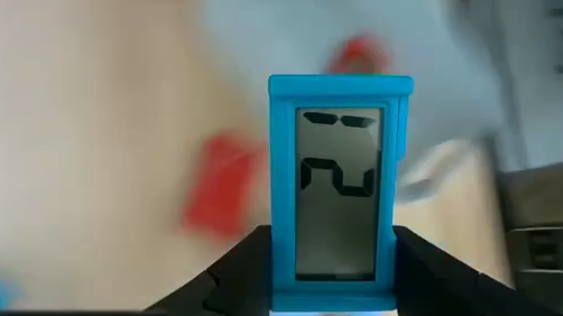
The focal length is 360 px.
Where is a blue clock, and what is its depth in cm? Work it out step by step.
Pixel: (338, 113)
Edge pixels: (340, 75), (340, 310)
Apparent size = 310 - 75 = 235 px
Real size ~ 6.3 cm
Distance = focal length * real size / apparent size = 360 * 6.3 / 235 = 9.7 cm
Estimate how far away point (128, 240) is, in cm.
20.4
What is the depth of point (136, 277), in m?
0.203
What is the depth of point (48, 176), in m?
0.190
